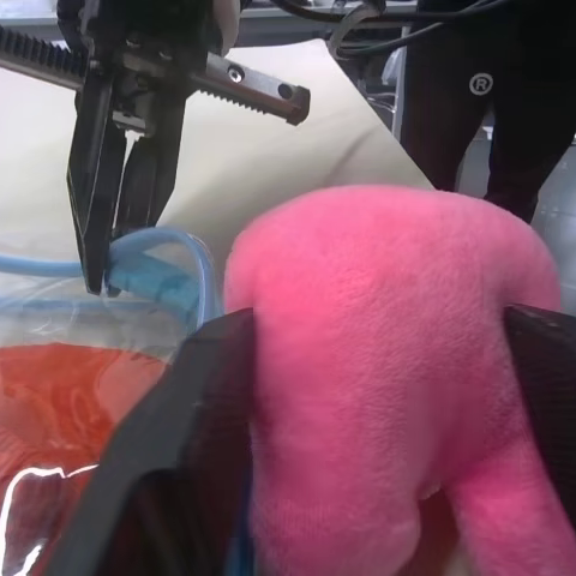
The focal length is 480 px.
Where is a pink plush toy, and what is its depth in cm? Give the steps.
Location: (379, 287)
Opposite edges: (380, 186), (419, 535)
Size in the image = √((419 − 380)² + (535 − 186)²) = 351 px
Real size ≈ 6.6 cm
Distance = focal length × real size ÷ size in the image = 480 × 6.6 ÷ 351 = 9.0 cm
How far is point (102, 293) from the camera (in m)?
0.171
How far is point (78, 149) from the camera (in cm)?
15.6
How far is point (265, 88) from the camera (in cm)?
17.8
